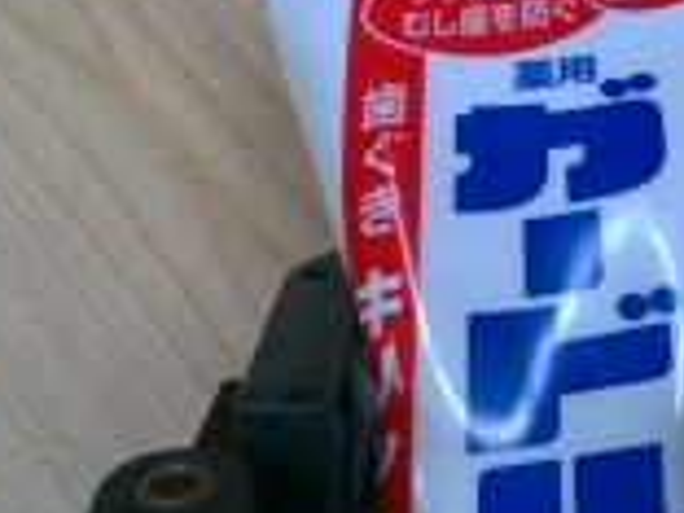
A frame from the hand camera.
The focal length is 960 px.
Find the distance between the point at (383, 309) and the camera. Tell me briefly.
Answer:
It's roughly 8.0 centimeters from the lens.
The point at (423, 221) or the point at (81, 335): which one is farther away from the camera? Tell me briefly.
Answer:
the point at (81, 335)
Give me the range from the camera to the point at (651, 67). Tell me briefly.
Answer:
7.7 centimeters from the camera.
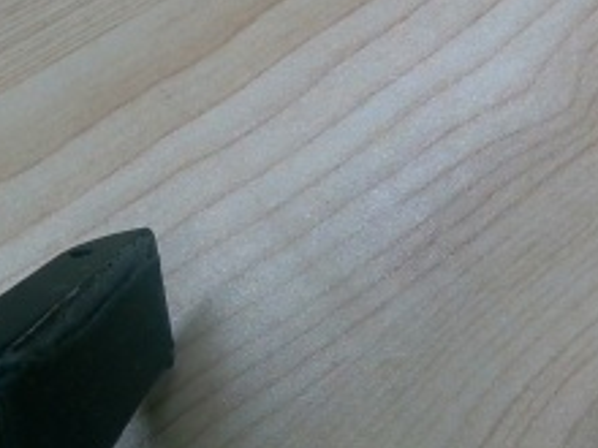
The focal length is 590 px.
Find the distance between the point at (172, 291) and the camera. Tell me briefly.
Answer:
It's roughly 10.7 centimeters from the lens.
Give me the range from the camera to the point at (428, 359). Tell me briefly.
Answer:
9.4 centimeters from the camera.
